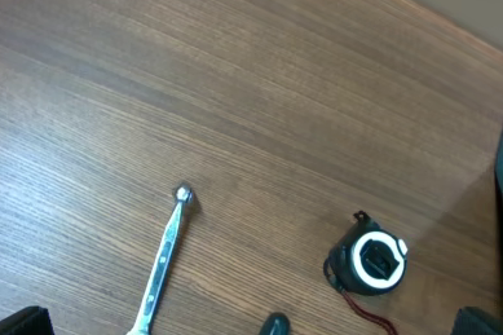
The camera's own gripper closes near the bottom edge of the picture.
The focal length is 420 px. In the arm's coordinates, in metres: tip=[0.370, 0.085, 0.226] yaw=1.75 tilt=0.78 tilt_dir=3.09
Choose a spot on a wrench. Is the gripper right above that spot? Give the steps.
Wrench: at (184, 194)
Where the gripper would land: (181, 312)
Error right in the picture: about -0.004 m
Error up in the picture: about 0.091 m
Picture right, in the arm's axes = (cos(yaw), sin(yaw)) = (cos(1.75), sin(1.75)) = (-0.178, 0.984)
Picture up, in the arm's axes = (-sin(yaw), cos(yaw)) = (-0.984, -0.178)
Move = error right * picture right + error up * picture up = -0.004 * (-0.178, 0.984) + 0.091 * (-0.984, -0.178) = (-0.089, -0.020) m
Target = tip + move = (0.370, 0.085) + (-0.089, -0.020) = (0.281, 0.065) m
Length of the move = sqrt((-0.089)^2 + (-0.020)^2) = 0.091 m
Lined up (within 0.02 m)? 0.091 >= 0.02, so no
